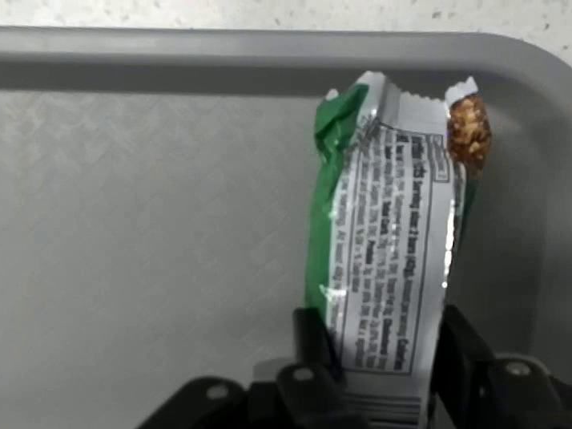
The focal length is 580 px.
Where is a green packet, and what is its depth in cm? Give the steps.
Pixel: (402, 141)
Opposite edges: (306, 266), (448, 275)
Size in pixels = sqrt((448 - 306)^2 + (275 - 266)^2) = 142 px
Physical size: about 3.7 cm
Distance from the camera = focal length * physical size / size in pixels = 580 * 3.7 / 142 = 15.1 cm
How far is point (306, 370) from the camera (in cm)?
12.6
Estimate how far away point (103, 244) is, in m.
0.235
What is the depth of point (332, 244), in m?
0.149
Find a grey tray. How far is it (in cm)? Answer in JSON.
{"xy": [57, 175], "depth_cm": 23.1}
